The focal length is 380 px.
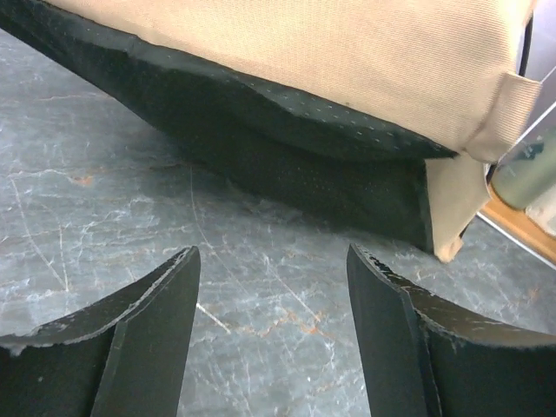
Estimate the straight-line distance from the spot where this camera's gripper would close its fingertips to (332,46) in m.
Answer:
0.111

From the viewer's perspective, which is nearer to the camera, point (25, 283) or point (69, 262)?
point (25, 283)

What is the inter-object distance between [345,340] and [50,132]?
14.21 inches

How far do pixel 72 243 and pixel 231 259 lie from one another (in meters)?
0.137

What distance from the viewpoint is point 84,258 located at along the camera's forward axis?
307mm

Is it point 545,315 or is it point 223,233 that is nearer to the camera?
point 223,233

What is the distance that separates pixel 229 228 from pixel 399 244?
0.726 feet

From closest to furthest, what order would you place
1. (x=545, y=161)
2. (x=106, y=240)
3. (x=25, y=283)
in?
(x=25, y=283) → (x=106, y=240) → (x=545, y=161)

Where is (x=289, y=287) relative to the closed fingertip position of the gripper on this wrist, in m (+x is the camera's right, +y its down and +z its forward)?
(0.013, 0.058, 0.215)

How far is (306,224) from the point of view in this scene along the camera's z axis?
1.429ft

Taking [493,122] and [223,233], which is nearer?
[493,122]

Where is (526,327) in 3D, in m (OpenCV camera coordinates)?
(0.306, 0.147, 0.458)

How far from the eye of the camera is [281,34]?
0.195m

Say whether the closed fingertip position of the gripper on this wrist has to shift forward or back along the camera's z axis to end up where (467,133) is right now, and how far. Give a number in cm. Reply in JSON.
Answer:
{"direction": "forward", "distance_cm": 3.2}

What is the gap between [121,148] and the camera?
40.7cm

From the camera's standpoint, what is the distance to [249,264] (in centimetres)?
36.5

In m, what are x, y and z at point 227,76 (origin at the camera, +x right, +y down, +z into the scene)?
(-0.029, -0.074, 0.210)

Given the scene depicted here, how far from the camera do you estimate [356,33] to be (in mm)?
180

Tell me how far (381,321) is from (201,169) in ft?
1.178

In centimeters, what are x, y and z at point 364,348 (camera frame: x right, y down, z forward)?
(2.8, 4.6, 12.2)

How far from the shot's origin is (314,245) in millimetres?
418

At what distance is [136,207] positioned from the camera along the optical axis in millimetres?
362

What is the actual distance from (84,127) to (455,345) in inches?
17.26

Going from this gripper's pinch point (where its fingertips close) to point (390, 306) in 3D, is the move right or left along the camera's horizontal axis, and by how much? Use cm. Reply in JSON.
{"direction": "right", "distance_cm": 3.0}

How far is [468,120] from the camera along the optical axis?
0.579 feet

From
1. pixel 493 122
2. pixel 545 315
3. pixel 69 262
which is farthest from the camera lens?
pixel 545 315

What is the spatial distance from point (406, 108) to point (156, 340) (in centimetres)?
15.4
